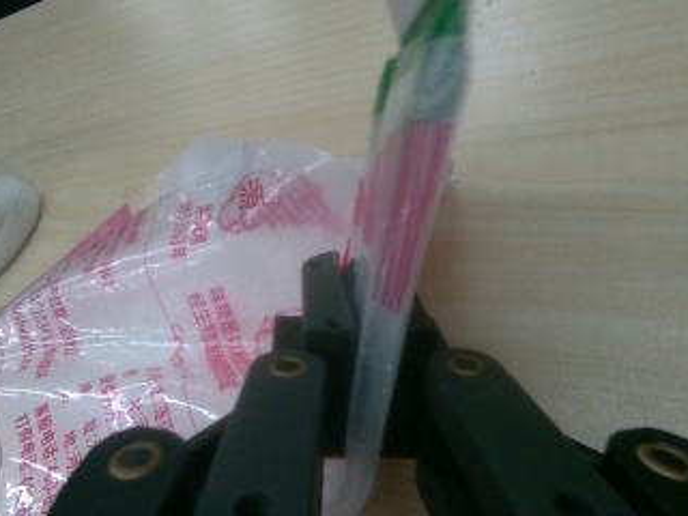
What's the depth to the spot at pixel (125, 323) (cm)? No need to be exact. 13 centimetres or so.
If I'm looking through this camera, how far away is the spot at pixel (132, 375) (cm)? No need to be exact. That's 12 centimetres.
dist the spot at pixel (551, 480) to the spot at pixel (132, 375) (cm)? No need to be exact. Around 10 centimetres, point to point.
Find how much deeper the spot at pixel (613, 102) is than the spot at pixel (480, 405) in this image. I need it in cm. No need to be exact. The spot at pixel (613, 102) is 9 centimetres farther back.
